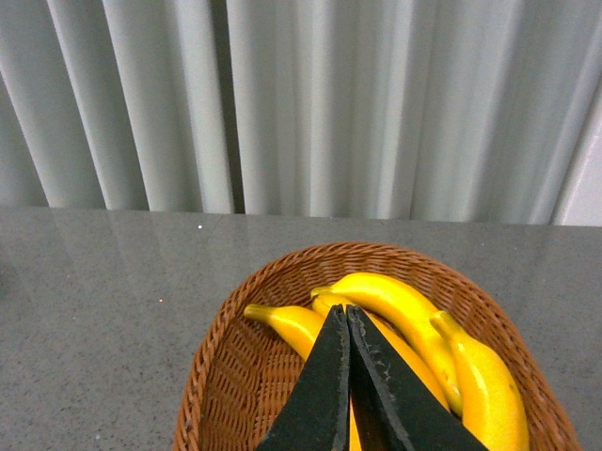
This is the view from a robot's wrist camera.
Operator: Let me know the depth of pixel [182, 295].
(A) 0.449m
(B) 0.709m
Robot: A
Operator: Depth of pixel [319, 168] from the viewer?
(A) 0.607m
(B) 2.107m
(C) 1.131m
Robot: A
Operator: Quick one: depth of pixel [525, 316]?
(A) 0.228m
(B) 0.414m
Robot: B
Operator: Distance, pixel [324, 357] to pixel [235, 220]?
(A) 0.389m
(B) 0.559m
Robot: B
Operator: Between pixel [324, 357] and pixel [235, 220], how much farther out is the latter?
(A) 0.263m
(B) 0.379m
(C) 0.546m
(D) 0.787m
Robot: C
